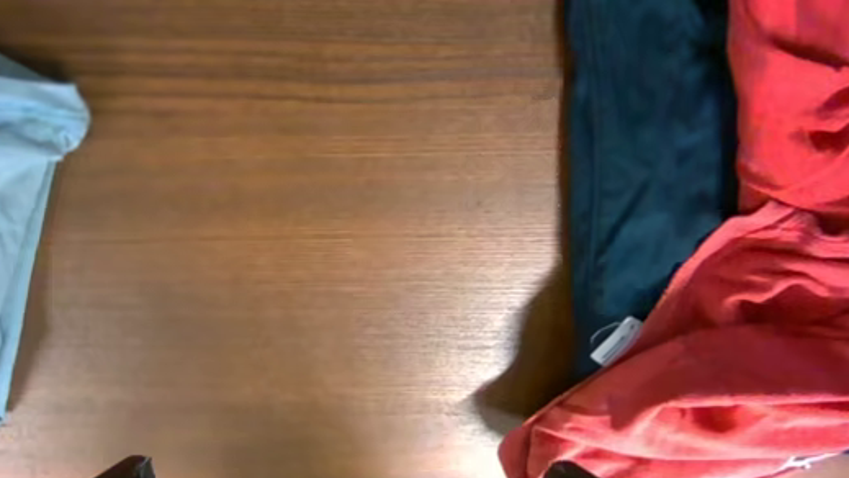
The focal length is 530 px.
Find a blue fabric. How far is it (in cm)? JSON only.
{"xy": [651, 82], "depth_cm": 25.6}
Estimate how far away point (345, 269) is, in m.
0.311
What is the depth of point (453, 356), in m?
0.334
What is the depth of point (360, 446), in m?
0.358
